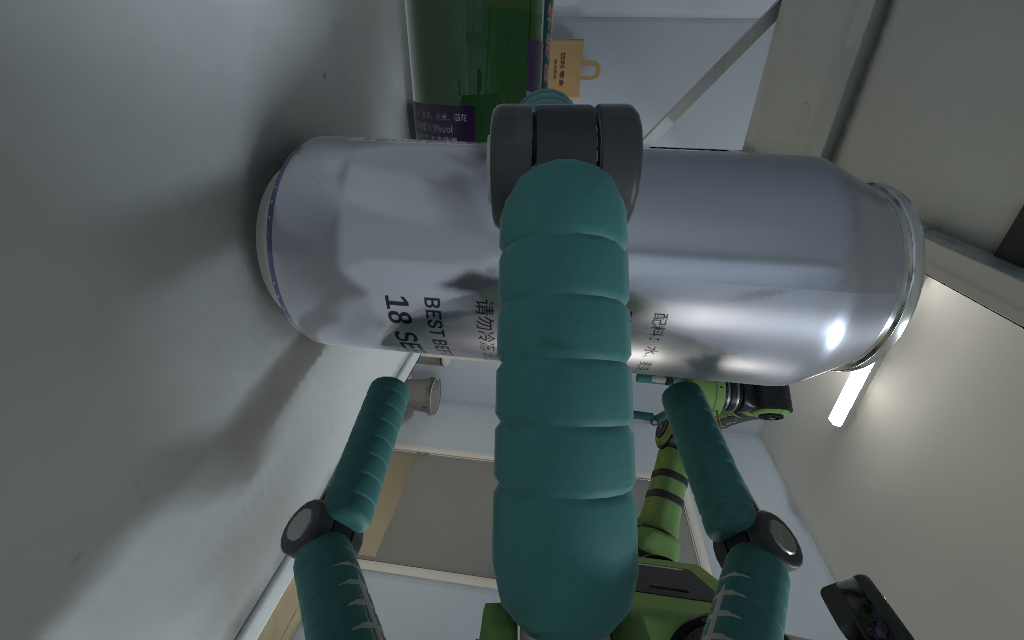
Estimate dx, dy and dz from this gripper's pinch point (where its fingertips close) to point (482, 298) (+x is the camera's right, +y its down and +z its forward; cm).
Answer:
(-1.5, -0.7, -2.4)

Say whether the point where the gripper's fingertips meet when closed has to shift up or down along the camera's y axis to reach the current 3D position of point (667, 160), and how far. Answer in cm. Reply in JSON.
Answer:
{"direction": "up", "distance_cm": 4.2}

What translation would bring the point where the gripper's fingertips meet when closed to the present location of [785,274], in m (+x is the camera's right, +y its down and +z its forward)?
(0.054, -0.011, -0.034)

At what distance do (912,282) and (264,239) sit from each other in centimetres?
15.9

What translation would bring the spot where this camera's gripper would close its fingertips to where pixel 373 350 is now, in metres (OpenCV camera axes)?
(-0.073, 0.013, 0.071)

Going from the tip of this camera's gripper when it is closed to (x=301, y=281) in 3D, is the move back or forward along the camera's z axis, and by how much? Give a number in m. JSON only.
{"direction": "back", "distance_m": 0.019}

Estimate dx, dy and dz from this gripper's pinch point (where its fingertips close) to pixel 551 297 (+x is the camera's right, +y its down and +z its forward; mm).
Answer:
(-4, -3, -91)

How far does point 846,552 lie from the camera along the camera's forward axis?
2.229 meters

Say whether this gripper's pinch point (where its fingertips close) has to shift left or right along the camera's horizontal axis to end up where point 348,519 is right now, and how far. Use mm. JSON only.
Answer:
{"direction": "left", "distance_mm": 50}

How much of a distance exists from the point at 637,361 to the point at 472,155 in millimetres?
70

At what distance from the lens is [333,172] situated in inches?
4.36

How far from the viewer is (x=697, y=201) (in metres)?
0.100

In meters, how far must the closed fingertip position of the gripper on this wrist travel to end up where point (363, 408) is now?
0.061

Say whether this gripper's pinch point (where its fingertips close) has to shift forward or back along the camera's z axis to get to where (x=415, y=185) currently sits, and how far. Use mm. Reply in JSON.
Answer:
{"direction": "back", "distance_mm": 24}

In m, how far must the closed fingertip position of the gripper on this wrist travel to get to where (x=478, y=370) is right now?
3.204

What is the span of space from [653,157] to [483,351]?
0.068 metres

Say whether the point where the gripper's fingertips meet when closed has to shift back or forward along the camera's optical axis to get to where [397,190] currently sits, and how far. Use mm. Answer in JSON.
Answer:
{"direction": "back", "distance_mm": 24}

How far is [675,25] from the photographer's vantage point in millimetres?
2118

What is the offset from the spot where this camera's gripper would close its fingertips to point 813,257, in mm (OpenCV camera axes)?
(60, -15, -35)

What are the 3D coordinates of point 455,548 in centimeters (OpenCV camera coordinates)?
(-31.9, 128.9, 241.6)
